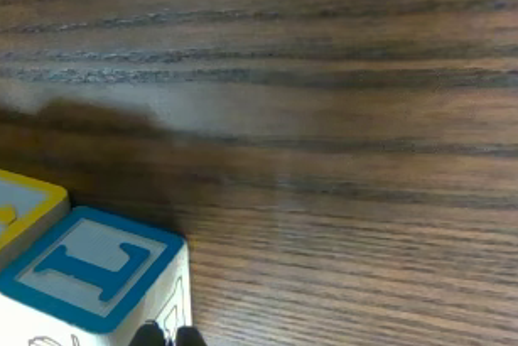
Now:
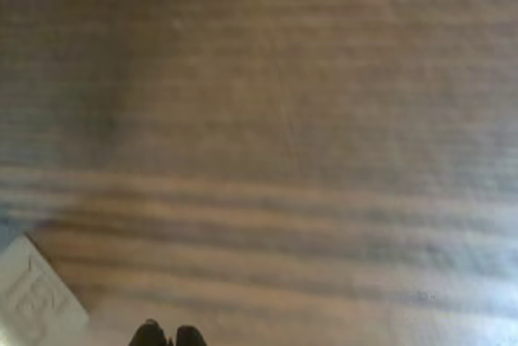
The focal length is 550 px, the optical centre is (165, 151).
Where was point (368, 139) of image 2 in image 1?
out of view
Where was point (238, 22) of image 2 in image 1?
out of view
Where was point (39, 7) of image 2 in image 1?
out of view
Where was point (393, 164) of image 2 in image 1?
out of view
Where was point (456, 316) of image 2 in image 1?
out of view
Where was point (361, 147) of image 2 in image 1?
out of view
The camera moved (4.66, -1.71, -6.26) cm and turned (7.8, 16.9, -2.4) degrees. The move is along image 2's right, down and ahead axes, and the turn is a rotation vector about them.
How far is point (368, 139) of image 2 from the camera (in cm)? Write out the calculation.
Match in image 1: out of view, so can't triangulate
Depth by eye ≈ 11.8 cm
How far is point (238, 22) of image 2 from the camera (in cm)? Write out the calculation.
Match in image 1: out of view, so can't triangulate
Depth by eye ≈ 11.8 cm
